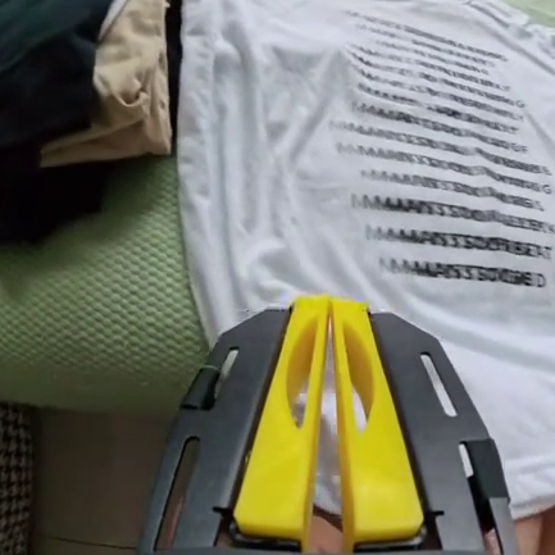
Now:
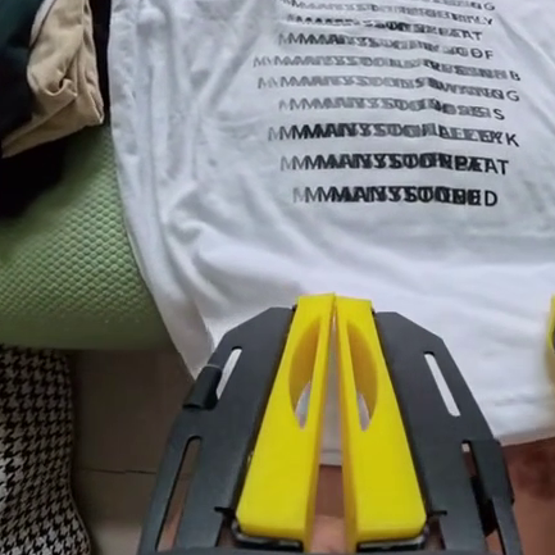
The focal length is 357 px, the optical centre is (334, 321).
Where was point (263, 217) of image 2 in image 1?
[350, 284]
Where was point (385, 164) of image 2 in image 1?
[459, 244]
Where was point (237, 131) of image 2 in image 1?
[319, 192]
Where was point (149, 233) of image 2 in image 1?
[221, 287]
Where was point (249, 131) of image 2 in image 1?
[331, 194]
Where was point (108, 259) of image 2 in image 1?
[161, 312]
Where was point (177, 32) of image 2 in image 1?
[257, 75]
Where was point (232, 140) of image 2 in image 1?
[313, 201]
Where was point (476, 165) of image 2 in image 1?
[528, 251]
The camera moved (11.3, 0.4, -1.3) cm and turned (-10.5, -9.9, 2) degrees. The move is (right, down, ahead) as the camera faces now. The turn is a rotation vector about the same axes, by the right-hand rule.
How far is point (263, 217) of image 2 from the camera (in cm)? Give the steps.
Match in image 1: (350, 284)
Lens distortion: small
With the camera's turn undone = (350, 284) rotated by (10.5, 9.9, -2) degrees = (412, 212)
Shift in x = 412 - 263 = 149 px
Pixels from centre = 412 - 334 = 78 px
Depth = (focal length * move right - pixels from centre * move ahead) / shift = (357 * 11.3 - 78 * (-1.3)) / 149 = (4034.1 - (-101.4)) / 149 = 4135.5 / 149 = 27.8 cm
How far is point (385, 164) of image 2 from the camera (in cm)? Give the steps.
Match in image 1: (459, 244)
Lens distortion: too large to triangulate
Estimated depth: about 27.2 cm
